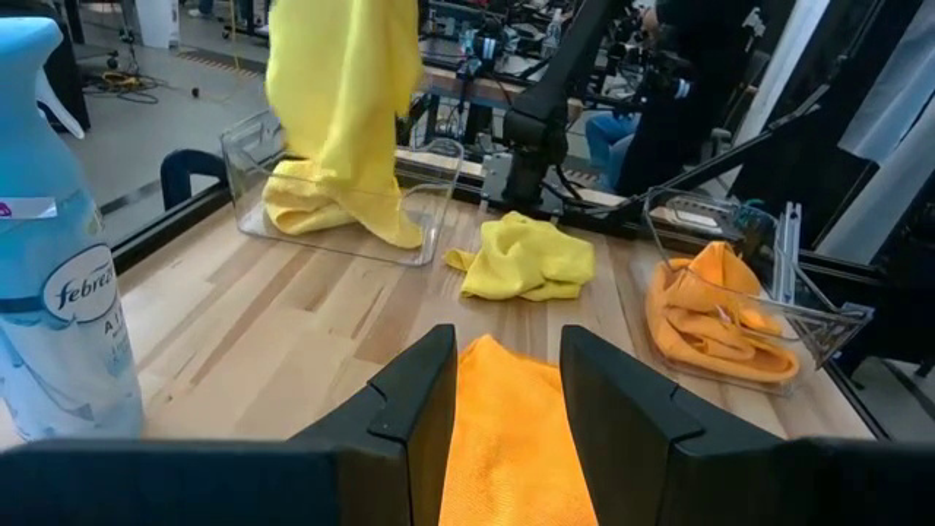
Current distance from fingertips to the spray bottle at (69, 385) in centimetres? 26.1 cm, roughly.
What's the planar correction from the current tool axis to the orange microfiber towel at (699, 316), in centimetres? The alignment correction needed for the orange microfiber towel at (699, 316) in the tool frame is 22.4 cm to the right and 15.8 cm down.
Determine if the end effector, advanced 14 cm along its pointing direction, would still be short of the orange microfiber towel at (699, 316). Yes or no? yes
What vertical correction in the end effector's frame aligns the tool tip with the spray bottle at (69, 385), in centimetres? The gripper's vertical error to the spray bottle at (69, 385), expressed in its own frame, is 8.6 cm down.
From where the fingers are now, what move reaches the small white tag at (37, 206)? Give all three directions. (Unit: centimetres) Estimate: 19.7 cm to the left, 1.1 cm up and 10.1 cm forward.
